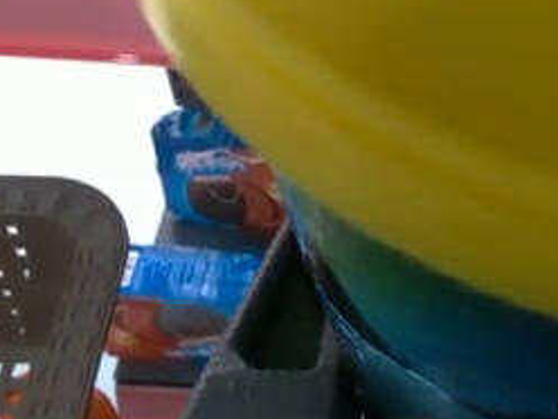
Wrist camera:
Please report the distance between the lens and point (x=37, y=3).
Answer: 286mm.
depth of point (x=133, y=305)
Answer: 543mm.
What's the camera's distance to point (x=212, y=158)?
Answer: 618mm.
